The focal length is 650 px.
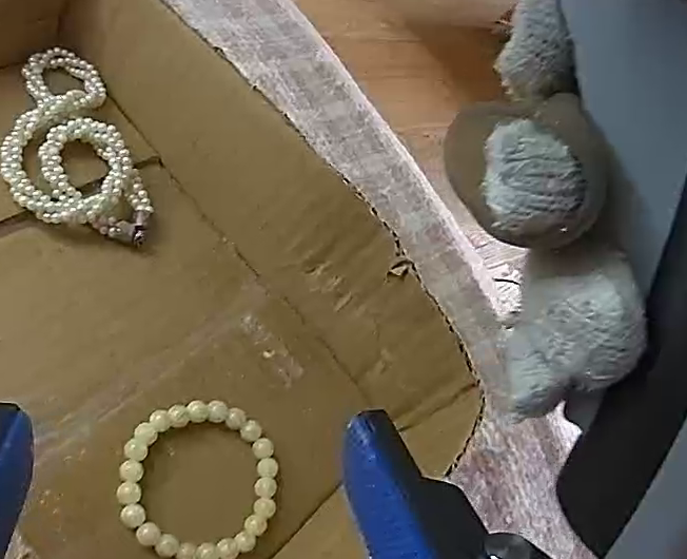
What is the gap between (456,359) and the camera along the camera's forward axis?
0.25 metres

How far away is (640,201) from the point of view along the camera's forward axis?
10.9cm

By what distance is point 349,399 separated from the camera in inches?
10.82

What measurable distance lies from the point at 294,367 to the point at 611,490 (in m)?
0.17

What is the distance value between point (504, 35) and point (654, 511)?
169.2 centimetres

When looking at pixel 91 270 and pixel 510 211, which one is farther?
pixel 91 270

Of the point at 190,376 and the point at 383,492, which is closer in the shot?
the point at 383,492

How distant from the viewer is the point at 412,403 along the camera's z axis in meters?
0.27

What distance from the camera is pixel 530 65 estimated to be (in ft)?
0.39

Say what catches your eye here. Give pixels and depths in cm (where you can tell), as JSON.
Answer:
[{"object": "coiled white pearl necklace", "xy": [77, 159]}, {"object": "cream bead bracelet", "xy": [198, 497]}, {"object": "shallow cardboard box", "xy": [319, 223], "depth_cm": 26.7}]

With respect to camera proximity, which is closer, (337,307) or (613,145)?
(613,145)

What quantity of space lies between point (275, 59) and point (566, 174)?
0.31 metres

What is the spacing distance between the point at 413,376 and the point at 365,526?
0.16 metres

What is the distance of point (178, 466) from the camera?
0.702ft

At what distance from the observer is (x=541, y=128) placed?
4.23 inches

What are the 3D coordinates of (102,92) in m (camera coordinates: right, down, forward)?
(-0.108, -0.087, 0.275)

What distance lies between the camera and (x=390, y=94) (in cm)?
113.2

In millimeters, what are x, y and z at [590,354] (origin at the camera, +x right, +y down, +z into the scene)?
(43, 13, 107)
